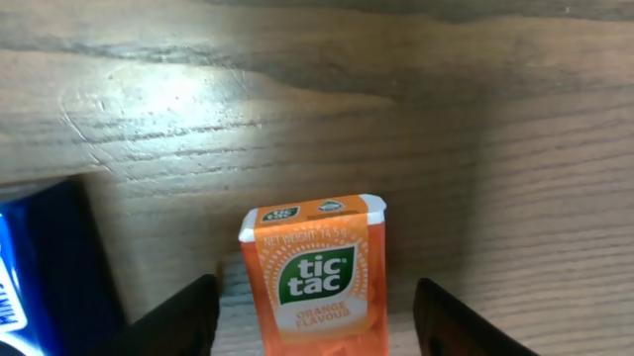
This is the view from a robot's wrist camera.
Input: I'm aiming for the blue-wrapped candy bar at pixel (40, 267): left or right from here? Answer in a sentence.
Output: To line up with the blue-wrapped candy bar at pixel (40, 267), the gripper must shift left.
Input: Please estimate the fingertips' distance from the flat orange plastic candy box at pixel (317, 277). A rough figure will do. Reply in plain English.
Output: Straight-line range from the fingertips to the flat orange plastic candy box at pixel (317, 277): 2 cm.
